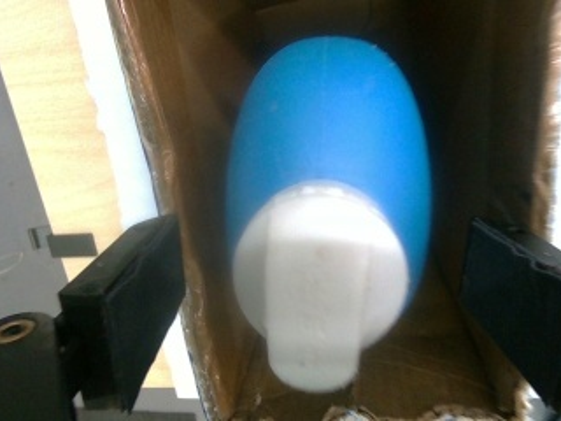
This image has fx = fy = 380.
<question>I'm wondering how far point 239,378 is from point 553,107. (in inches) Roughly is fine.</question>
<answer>5</answer>
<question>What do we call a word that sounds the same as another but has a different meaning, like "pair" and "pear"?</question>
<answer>Such a word is called a homophone.</answer>
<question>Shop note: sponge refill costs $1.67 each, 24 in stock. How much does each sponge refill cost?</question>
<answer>$1.67 each</answer>
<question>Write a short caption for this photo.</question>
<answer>A robot gripper hovers over an open cardboard box with a blue and white plastic bottle inside.</answer>
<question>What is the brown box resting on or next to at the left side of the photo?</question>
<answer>It is next to a white strip, with a light wood-grain surface beyond it.</answer>
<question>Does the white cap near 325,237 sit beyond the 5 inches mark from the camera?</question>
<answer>No</answer>
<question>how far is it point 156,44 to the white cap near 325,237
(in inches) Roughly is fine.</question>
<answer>3</answer>
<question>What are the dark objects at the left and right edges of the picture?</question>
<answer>They are the black fingers of the gripper.</answer>
